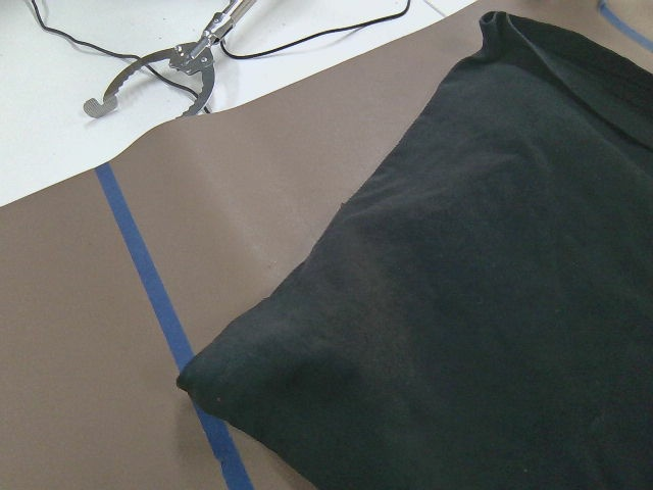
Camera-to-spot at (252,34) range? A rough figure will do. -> The depth is 564 millimetres.
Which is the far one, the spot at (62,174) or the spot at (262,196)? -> The spot at (62,174) is farther.
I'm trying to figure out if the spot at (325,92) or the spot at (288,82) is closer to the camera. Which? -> It looks like the spot at (325,92) is nearer.
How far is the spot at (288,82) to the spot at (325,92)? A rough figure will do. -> Close to 187 millimetres.
